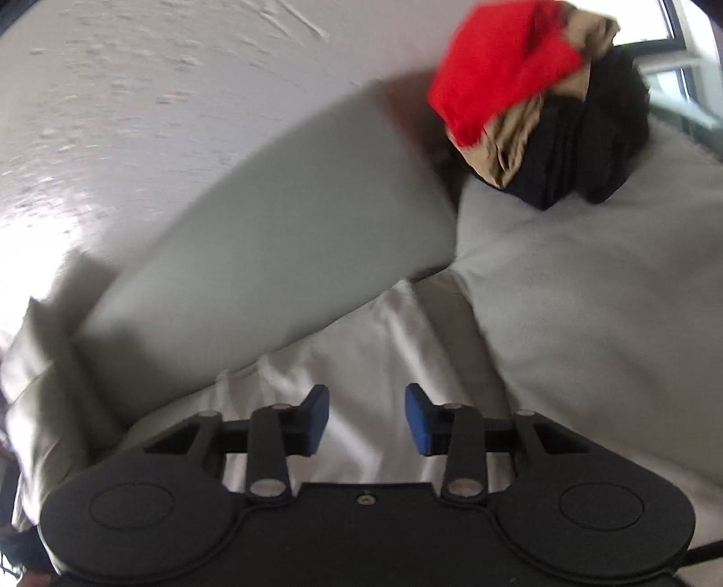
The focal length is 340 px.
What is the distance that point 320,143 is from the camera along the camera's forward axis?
15.13 inches

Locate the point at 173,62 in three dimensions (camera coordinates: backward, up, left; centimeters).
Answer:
(-35.8, 40.2, 31.7)

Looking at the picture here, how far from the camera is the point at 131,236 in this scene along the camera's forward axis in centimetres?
56.2

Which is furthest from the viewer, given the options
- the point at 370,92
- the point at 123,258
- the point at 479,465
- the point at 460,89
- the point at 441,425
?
the point at 123,258

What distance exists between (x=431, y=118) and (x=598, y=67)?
28.1cm

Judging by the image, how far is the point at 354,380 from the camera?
0.357m

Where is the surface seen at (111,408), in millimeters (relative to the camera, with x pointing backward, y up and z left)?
(-661, -248, 674)

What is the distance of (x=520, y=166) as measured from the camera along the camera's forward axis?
0.882 feet

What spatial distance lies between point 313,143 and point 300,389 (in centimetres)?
30.6

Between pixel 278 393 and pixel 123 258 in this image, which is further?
pixel 123 258

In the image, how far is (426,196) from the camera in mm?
393

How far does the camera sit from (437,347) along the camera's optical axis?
32.8 centimetres

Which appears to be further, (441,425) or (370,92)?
(370,92)

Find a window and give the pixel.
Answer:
[687,72]

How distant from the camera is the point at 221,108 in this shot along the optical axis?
0.428 meters

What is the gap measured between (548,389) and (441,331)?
153 mm

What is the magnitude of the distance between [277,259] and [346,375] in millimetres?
188

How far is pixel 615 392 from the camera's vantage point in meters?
0.159
